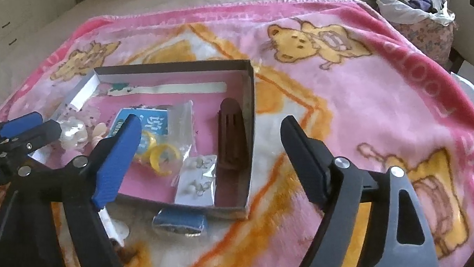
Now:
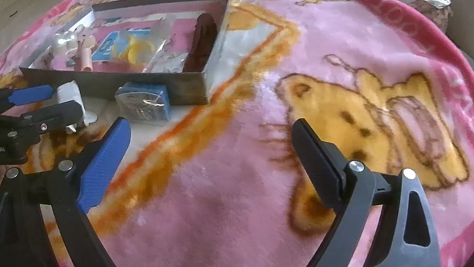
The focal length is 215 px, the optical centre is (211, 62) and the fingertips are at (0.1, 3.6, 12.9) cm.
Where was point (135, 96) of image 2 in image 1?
[173, 228]
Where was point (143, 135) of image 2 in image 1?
[186, 254]
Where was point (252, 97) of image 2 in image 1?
[291, 211]
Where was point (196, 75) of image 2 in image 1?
[236, 209]
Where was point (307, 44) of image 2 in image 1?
[340, 132]
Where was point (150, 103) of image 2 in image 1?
[192, 235]
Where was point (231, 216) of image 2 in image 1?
out of view
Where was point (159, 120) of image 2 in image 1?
[199, 239]
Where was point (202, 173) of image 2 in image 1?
out of view
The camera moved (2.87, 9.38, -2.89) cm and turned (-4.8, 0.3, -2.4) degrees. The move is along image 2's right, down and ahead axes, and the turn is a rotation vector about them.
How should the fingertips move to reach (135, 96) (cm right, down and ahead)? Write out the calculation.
In image 1: (173, 228)
Lens distortion: too large to triangulate
Estimated depth ≈ 17.4 cm
Right of the camera ≈ -6.4 cm
Down from the camera ≈ 2.9 cm
Offset = (right, down, depth) − fingertips = (-6.4, 2.9, 17.4) − (0.1, 3.6, 12.9) = (-6.5, -0.7, 4.5) cm
Would the fingertips close on that exact spot? no
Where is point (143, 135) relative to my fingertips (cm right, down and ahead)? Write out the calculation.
In image 1: (186, 254)
Lens distortion: too large to triangulate
Estimated depth ≈ 17.4 cm
Right of the camera ≈ -5.9 cm
Down from the camera ≈ 6.4 cm
Offset = (right, down, depth) − fingertips = (-5.9, 6.4, 17.4) − (0.1, 3.6, 12.9) = (-6.0, 2.8, 4.5) cm
Would the fingertips close on that exact spot? no
